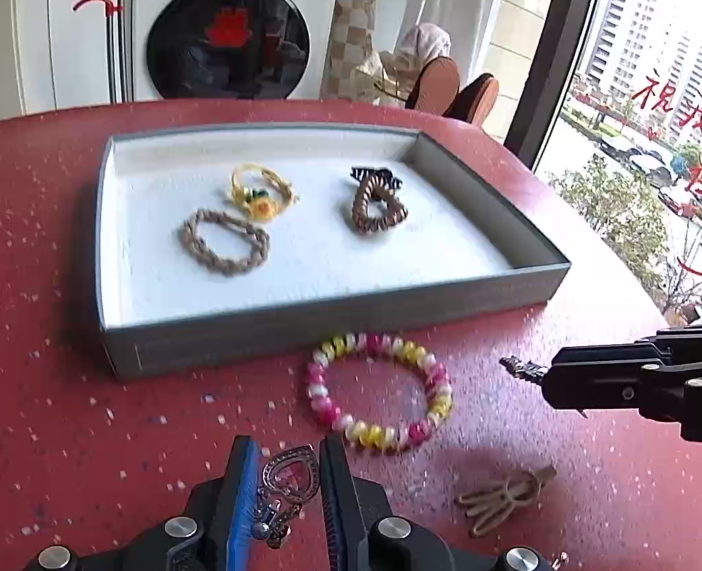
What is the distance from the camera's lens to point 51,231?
0.765 feet

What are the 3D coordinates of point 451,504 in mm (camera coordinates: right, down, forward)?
(47, 92, 159)

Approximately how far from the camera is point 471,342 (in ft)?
0.78

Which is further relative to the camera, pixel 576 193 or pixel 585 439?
pixel 576 193

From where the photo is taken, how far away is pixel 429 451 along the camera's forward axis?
0.580ft

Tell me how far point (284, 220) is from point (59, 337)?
0.16m

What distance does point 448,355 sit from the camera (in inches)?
8.87

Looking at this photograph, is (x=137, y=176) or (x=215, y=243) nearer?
(x=215, y=243)

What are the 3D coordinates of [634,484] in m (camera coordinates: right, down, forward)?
(0.176, 0.107, 0.185)

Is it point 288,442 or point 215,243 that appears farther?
point 215,243

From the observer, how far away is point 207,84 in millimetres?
1140

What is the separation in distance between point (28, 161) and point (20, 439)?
309mm

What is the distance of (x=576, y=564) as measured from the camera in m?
0.14

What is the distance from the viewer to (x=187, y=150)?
309 millimetres

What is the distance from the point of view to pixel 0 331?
0.540 feet

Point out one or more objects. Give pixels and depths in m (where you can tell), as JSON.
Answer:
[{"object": "grey tray", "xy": [123, 344], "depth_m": 0.149}, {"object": "pink-yellow beaded bracelet", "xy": [379, 391]}]

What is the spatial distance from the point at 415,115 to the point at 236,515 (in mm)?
582

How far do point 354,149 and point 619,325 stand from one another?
28.3 cm
